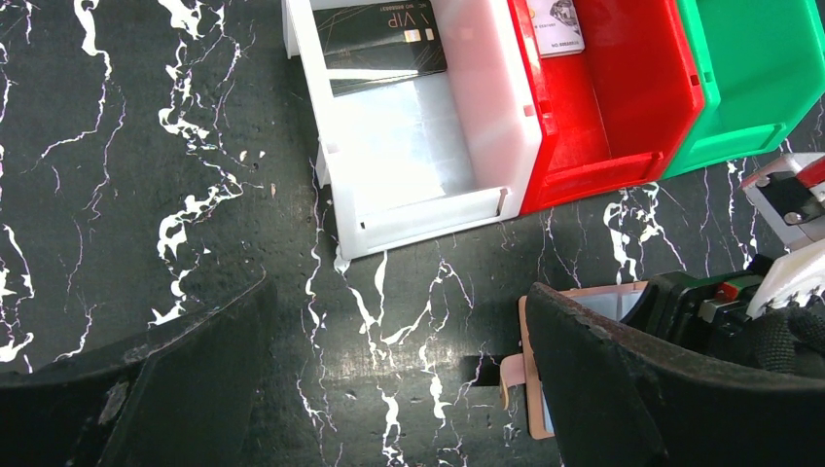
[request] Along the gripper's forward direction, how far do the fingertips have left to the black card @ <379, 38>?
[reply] About 0.213 meters
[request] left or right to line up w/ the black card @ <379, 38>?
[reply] Left
